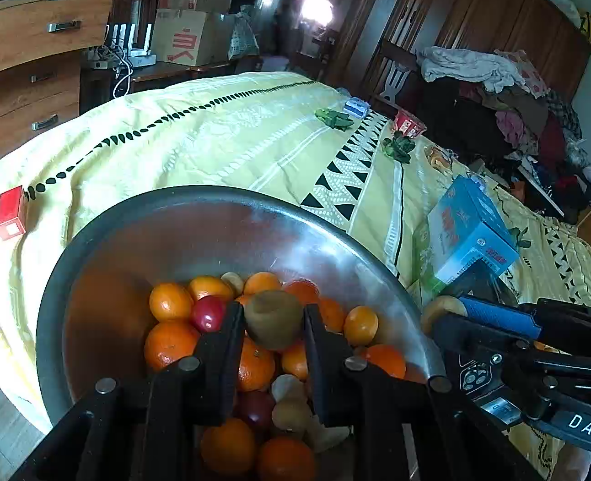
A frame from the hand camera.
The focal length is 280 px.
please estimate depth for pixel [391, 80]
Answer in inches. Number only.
67.1
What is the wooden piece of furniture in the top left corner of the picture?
It is a wooden chest with drawers.
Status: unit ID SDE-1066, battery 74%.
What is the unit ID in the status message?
The unit ID is SDE-1066.
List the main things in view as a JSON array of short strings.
["metal bowl", "orange and red fruit", "black gripper", "patterned bed cover", "blue and green box", "small red box", "cardboard box", "wooden drawers", "pile of clothes"]
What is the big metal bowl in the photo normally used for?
It is normally used for holding or mixing food.
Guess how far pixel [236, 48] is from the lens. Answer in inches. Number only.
61.0
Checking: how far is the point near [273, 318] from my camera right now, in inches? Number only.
4.3
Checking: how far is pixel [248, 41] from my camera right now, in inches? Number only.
62.5
